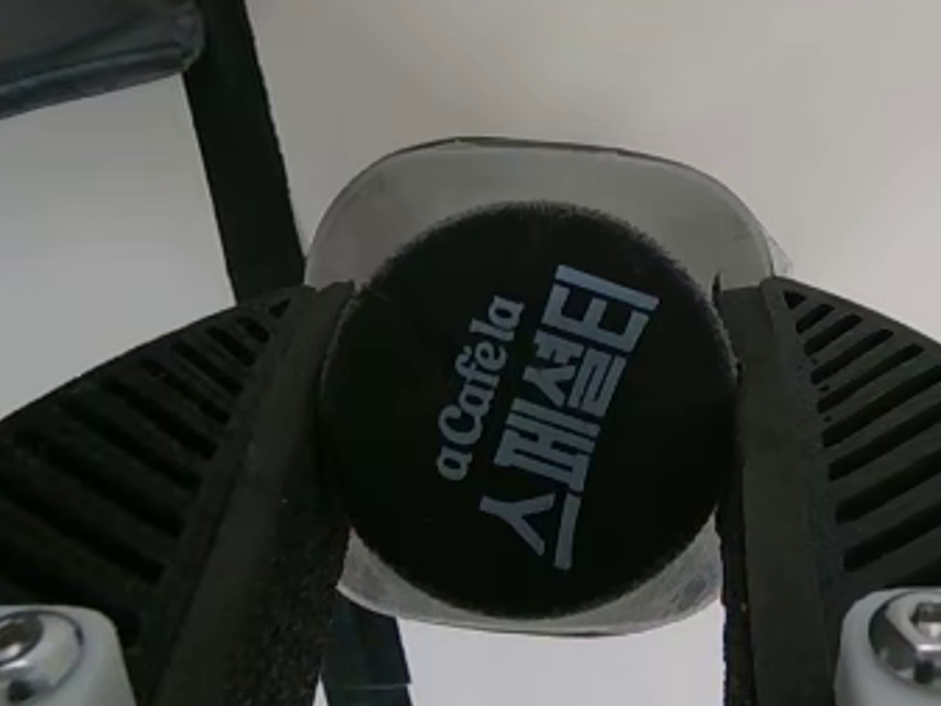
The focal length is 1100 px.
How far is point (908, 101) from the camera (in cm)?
29.4
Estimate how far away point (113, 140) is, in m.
0.27
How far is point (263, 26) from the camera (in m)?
0.28
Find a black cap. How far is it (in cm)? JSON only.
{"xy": [526, 397], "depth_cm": 9.5}
